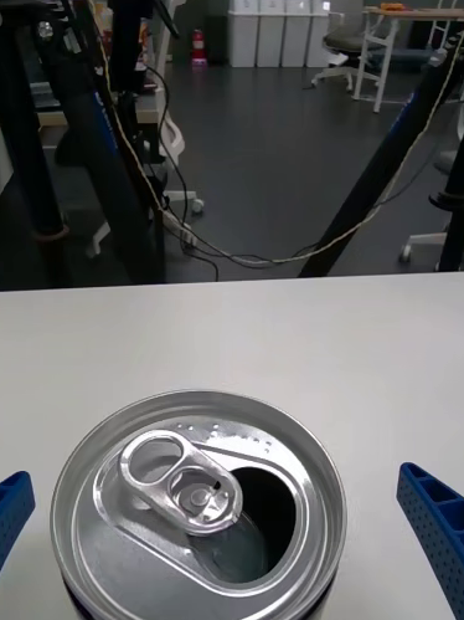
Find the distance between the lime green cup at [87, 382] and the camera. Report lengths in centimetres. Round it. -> Not in this picture
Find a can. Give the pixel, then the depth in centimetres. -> [201, 554], 8 centimetres
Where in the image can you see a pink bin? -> Not in this picture
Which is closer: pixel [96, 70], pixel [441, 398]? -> Pixel [441, 398]
